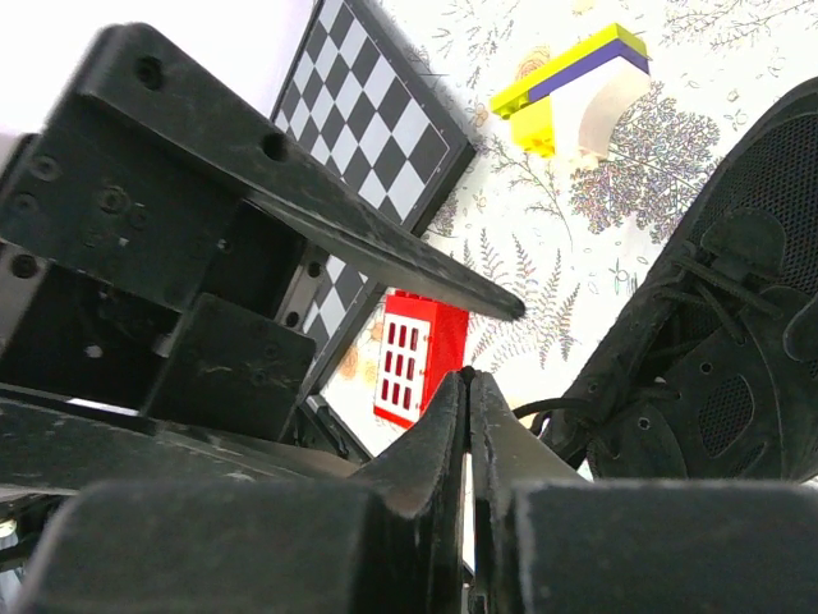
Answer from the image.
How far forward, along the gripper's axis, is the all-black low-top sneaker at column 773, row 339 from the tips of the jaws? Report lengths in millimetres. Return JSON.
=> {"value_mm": 36}
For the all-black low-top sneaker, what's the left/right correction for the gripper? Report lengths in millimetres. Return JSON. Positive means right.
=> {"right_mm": 107}
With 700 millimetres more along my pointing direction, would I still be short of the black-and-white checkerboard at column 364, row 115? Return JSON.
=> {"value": false}
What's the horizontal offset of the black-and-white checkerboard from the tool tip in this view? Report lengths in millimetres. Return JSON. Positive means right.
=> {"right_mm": -96}
